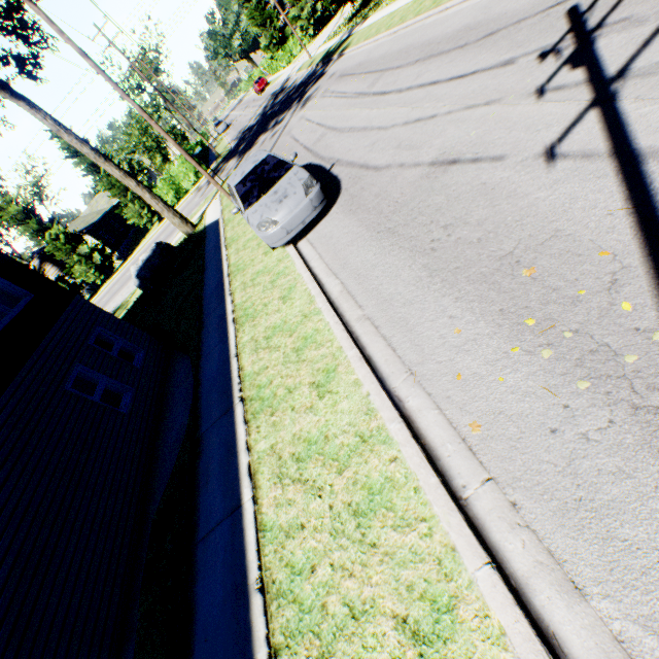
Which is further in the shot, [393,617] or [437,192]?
[437,192]

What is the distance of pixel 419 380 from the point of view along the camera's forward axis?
11.9 ft

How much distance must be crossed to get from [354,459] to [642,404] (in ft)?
7.88

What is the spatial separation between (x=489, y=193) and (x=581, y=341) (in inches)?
106

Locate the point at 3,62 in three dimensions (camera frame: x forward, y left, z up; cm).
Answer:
(1461, 1445, 1185)

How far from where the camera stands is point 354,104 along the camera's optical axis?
464 inches

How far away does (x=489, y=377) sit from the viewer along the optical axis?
3.15m

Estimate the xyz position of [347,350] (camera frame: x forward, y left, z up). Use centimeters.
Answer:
(449, -25, -29)

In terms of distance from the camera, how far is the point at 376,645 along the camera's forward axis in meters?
2.45

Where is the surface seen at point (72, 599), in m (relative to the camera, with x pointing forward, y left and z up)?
(5.59, 4.36, -4.59)

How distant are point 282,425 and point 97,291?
42919mm

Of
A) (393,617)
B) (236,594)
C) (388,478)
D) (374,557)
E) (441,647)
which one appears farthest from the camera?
(236,594)

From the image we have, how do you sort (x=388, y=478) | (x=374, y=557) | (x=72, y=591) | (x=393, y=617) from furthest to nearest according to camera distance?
1. (x=72, y=591)
2. (x=388, y=478)
3. (x=374, y=557)
4. (x=393, y=617)

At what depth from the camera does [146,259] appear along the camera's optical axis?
17.5 metres

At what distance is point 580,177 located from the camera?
375 centimetres

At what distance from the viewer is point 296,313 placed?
19.5 ft

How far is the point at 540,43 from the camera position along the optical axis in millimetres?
5973

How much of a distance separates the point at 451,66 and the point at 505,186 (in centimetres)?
576

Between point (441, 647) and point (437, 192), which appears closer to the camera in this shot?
point (441, 647)

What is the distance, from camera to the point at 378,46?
14.8 m

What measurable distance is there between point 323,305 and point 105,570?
651 cm

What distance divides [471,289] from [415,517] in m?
2.50
